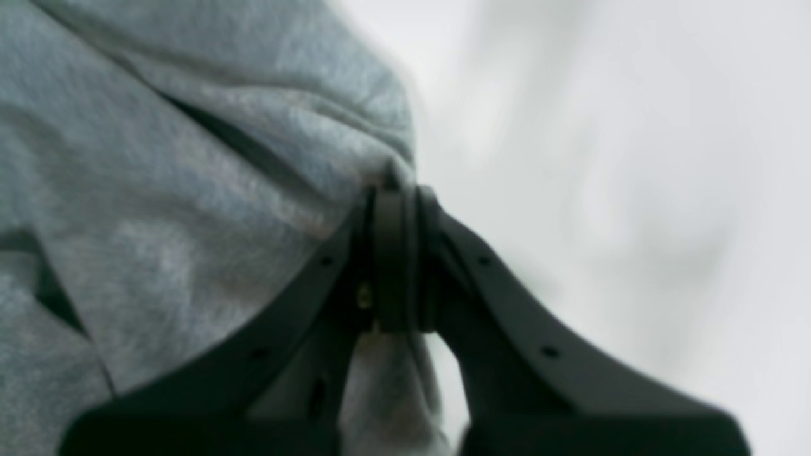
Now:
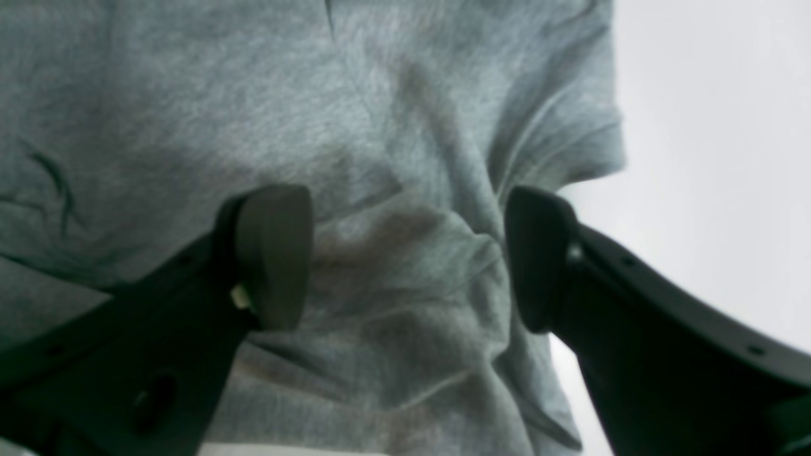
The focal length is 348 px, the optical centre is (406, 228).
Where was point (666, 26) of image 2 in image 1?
[605, 191]
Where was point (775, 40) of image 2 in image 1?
[787, 201]
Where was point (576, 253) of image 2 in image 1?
on the gripper
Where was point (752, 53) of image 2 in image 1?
[746, 225]
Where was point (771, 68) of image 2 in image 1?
[778, 246]
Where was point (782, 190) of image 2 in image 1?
[788, 430]
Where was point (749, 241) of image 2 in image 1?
out of view
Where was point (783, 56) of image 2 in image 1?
[799, 225]
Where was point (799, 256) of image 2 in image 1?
out of view
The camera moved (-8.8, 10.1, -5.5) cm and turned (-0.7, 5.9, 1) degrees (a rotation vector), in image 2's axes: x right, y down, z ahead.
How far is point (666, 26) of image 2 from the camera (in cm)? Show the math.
Same point in image 1: (605, 191)
Lens distortion: small
With the camera's turn undone = (605, 191) rotated by (0.7, -5.9, -1) degrees = (560, 186)
Parallax in y = 186 - 26 = 160 px
Pixels from centre = 186 - 228 = -42 px
Depth = (focal length * move down - pixels from centre * move ahead) / parallax = (348 * 10.1 - (-42) * (-5.5)) / 160 = (3514.8 - 231) / 160 = 3283.8 / 160 = 20.5 cm
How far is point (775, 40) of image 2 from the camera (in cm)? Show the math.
Same point in image 1: (787, 201)
Lens distortion: too large to triangulate
Depth ~ 20.8 cm
